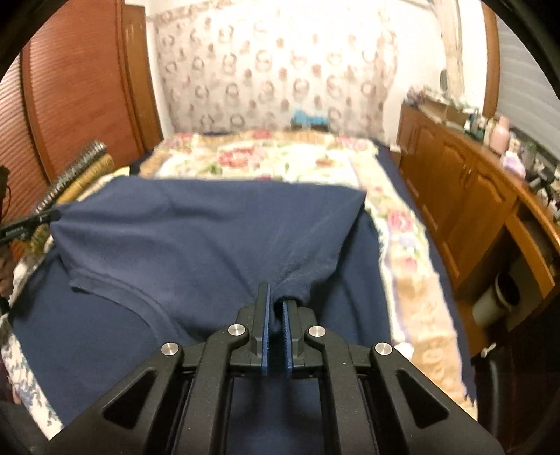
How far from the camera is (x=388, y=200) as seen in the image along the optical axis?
0.740 metres

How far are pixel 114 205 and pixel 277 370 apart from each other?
315mm

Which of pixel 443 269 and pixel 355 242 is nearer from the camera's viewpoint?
pixel 355 242

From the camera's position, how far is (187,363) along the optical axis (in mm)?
61

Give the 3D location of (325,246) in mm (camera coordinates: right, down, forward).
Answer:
(42, 11, 173)

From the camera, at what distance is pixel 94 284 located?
189mm

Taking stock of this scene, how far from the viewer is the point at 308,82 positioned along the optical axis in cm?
156.5

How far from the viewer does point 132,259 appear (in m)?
0.214

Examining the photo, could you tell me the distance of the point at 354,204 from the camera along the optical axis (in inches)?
8.93

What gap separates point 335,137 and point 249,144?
541 mm

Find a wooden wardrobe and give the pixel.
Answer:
(81, 91)

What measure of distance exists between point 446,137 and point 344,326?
1.457m

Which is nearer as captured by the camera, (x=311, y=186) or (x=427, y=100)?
(x=311, y=186)

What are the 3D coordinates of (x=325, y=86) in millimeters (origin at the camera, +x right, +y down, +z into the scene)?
(463, -1290, 1561)

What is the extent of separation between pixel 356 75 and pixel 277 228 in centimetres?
194.2

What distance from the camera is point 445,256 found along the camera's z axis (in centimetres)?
101.9

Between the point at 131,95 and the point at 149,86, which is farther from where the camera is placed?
the point at 149,86

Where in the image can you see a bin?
(497,298)

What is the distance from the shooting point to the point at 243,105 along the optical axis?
1782 millimetres
